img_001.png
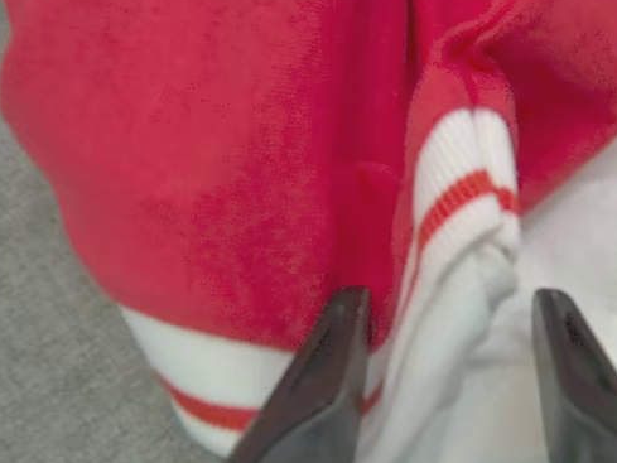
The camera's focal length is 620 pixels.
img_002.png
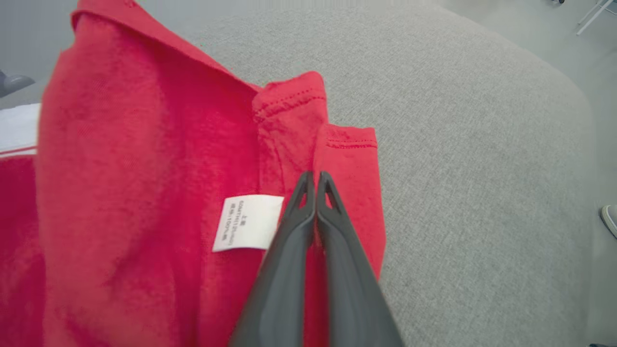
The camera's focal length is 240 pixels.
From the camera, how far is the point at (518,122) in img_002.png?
23.3cm

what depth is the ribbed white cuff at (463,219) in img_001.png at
8.1cm

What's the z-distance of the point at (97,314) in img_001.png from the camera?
11.4cm

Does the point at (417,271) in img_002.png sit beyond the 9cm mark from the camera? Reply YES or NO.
YES

